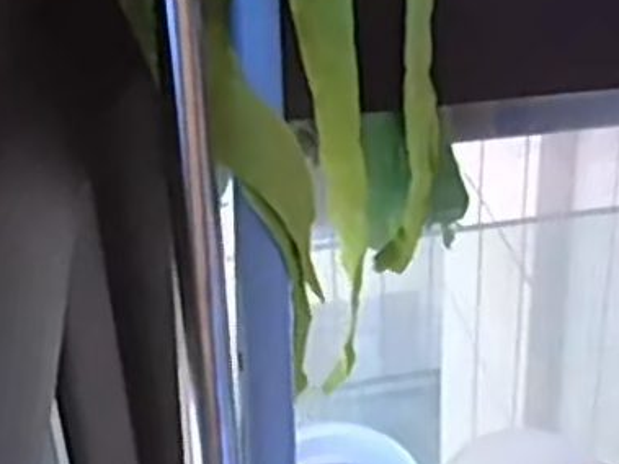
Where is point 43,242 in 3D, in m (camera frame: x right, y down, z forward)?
(-0.149, 0.005, 0.594)

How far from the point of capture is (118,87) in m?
0.632

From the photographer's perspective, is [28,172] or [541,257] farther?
[541,257]

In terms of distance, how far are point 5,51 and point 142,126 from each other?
0.301ft

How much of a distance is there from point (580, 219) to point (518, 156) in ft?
0.326

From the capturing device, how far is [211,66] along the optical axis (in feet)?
1.750

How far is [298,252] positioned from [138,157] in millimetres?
162

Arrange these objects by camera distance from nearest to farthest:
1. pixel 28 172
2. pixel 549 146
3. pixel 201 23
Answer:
1. pixel 201 23
2. pixel 28 172
3. pixel 549 146

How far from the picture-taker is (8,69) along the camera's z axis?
59.6 centimetres

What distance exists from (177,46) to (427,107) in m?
0.194

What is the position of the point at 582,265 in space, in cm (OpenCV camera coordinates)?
(27.5, 3.5, 97.4)

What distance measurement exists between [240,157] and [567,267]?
1.771ft

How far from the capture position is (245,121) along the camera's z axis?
526 mm

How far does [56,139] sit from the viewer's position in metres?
0.612

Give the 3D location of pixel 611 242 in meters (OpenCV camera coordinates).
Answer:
(0.308, 0.012, 0.977)

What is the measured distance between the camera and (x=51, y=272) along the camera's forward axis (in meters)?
0.594

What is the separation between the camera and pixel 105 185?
0.633 meters

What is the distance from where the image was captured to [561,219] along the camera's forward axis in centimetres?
95.7

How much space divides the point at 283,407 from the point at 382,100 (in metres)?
0.216

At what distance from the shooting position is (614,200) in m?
0.964

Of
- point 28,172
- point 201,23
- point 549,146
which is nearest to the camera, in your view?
point 201,23

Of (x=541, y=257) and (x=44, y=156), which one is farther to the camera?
(x=541, y=257)
